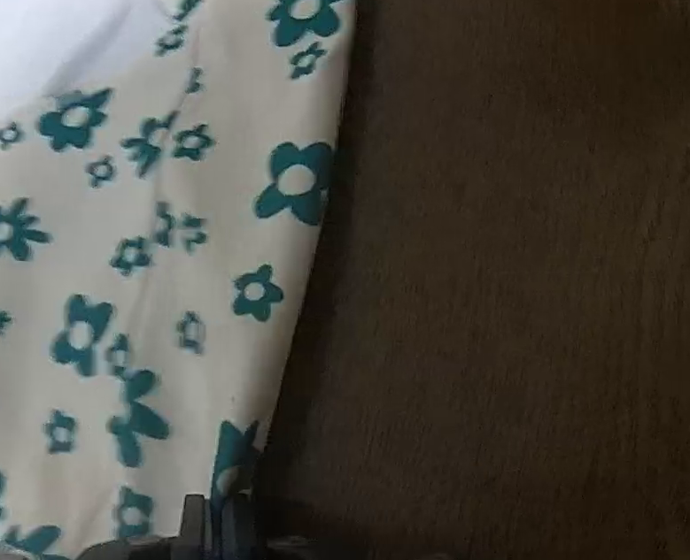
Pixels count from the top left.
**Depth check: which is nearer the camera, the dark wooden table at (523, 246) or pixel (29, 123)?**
the dark wooden table at (523, 246)

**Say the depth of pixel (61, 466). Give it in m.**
about 0.177 m

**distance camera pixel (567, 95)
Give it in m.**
about 0.176 m

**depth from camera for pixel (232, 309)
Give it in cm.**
about 17.1 cm

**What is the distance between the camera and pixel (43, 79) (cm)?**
about 24.8 cm

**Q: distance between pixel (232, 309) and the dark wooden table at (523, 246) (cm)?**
about 7.8 cm

